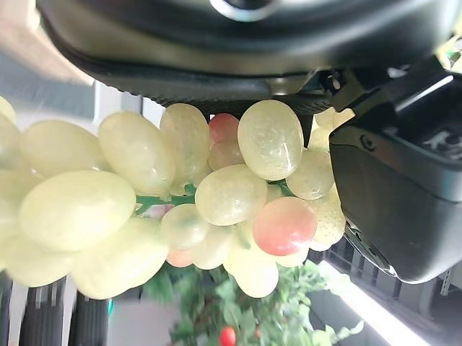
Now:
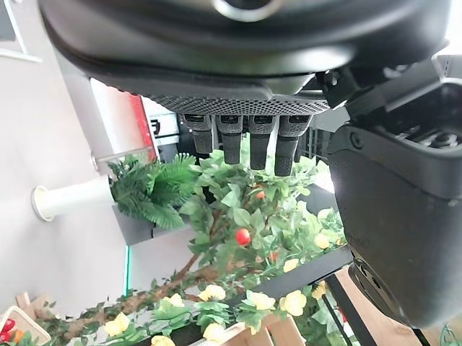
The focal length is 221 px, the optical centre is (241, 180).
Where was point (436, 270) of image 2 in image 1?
on the gripper
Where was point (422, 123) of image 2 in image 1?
on the gripper
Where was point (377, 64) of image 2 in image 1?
on the gripper
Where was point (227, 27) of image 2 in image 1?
on the gripper
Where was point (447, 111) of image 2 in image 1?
on the gripper
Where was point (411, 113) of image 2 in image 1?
on the gripper
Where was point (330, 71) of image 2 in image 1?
on the gripper
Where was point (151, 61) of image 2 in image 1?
on the gripper
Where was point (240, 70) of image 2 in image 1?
on the gripper
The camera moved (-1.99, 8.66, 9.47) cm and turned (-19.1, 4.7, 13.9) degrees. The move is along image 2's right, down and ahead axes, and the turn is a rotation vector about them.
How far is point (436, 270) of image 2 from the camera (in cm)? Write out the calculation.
Match in image 1: it moves with the camera, so can't triangulate
Depth ≈ 6.6 cm
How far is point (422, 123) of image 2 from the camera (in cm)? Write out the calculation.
Match in image 1: it moves with the camera, so can't triangulate
Depth ≈ 5.7 cm
